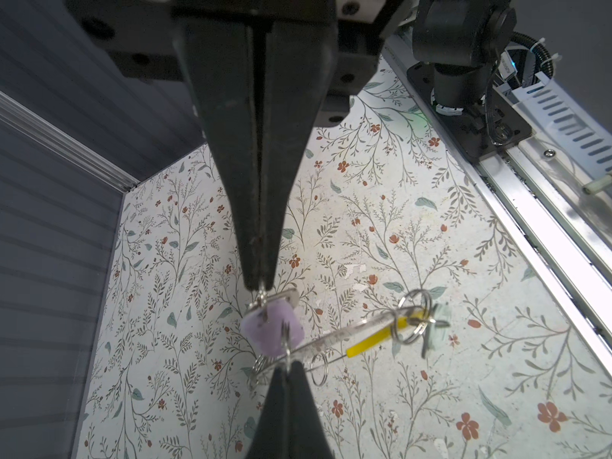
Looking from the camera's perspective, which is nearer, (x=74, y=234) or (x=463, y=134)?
(x=463, y=134)

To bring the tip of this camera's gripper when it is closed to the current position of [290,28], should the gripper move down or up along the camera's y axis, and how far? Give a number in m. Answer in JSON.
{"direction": "up", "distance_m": 0.102}

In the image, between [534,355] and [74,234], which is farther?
[74,234]

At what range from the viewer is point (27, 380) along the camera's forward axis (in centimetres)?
41.1

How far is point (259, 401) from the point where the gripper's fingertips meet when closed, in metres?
0.286

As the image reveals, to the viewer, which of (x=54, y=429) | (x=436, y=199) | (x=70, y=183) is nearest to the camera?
(x=436, y=199)

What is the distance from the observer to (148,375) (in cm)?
41.1

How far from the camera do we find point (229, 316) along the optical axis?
0.396 meters

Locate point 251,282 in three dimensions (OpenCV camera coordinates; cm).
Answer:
(-2.0, 1.8, 9.1)

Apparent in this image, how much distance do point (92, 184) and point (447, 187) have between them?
2.664 feet

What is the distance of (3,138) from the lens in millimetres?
494

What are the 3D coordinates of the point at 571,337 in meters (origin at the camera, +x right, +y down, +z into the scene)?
(0.236, 0.090, 0.248)

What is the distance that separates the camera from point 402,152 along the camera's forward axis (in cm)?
39.0

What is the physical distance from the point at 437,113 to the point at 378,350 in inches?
12.41

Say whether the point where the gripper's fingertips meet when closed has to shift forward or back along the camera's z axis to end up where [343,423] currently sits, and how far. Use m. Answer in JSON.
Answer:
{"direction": "forward", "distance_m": 0.191}

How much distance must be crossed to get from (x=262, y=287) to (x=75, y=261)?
682 mm

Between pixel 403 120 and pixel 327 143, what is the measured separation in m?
0.122

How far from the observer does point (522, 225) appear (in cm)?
29.9

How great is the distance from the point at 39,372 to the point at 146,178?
501mm

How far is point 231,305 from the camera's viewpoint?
40.2 cm

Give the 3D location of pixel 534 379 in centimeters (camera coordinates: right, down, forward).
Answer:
(20.3, 12.5, 24.6)

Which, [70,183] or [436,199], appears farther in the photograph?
[70,183]

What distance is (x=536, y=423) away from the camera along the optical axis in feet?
0.769

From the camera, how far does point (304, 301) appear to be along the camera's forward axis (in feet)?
1.175

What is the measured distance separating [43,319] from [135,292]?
168 millimetres

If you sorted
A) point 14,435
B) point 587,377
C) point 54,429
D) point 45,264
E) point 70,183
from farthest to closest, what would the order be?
point 70,183
point 45,264
point 54,429
point 14,435
point 587,377

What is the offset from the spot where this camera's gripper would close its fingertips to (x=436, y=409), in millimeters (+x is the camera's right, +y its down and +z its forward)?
(134, 113, 168)
